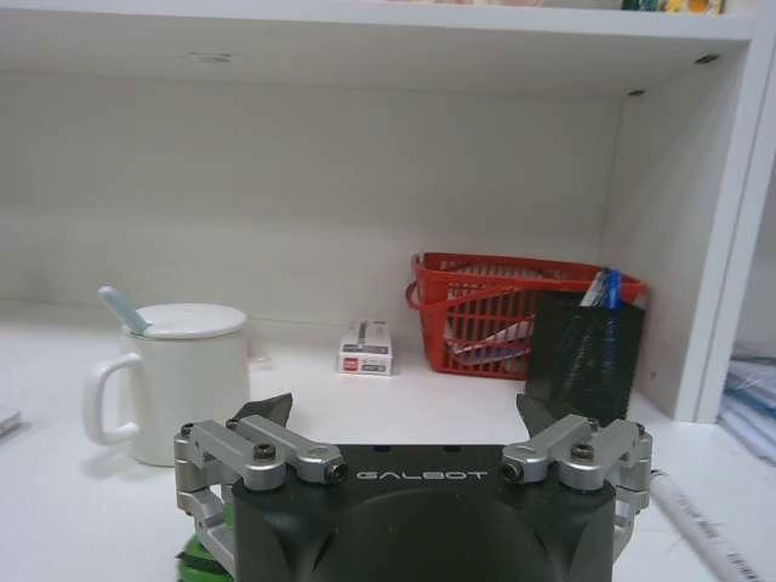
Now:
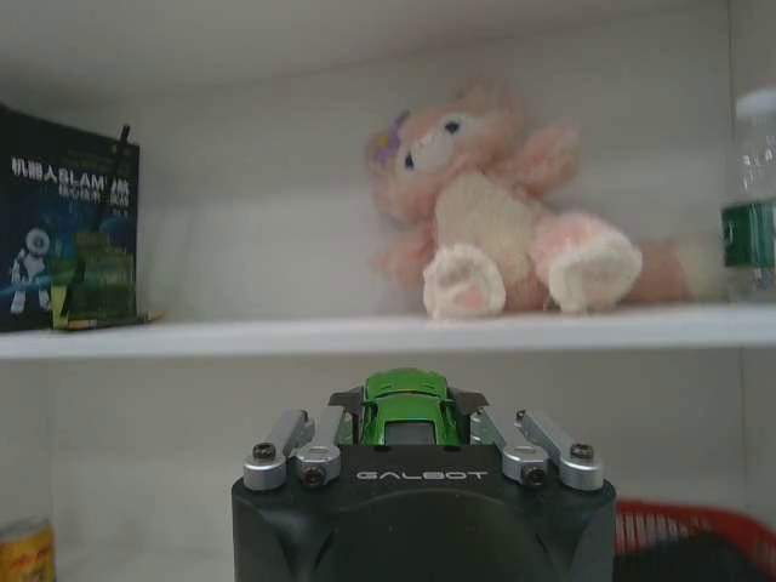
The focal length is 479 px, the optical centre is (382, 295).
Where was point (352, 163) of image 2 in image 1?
out of view
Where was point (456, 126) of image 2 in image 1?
out of view
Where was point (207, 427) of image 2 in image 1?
[124, 181]
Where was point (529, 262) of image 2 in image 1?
out of view
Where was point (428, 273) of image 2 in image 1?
out of view
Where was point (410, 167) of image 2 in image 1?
out of view
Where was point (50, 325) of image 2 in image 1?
out of view
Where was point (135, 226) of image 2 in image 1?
out of view
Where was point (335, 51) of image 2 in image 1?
out of view
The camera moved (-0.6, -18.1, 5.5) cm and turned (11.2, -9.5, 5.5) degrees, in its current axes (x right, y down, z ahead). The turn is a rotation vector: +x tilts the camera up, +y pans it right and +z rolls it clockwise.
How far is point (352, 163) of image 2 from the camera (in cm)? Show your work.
Same point in image 1: out of view, so can't triangulate
Depth ≈ 61.7 cm
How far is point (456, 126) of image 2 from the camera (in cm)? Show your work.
Same point in image 1: out of view, so can't triangulate
Depth ≈ 50.1 cm
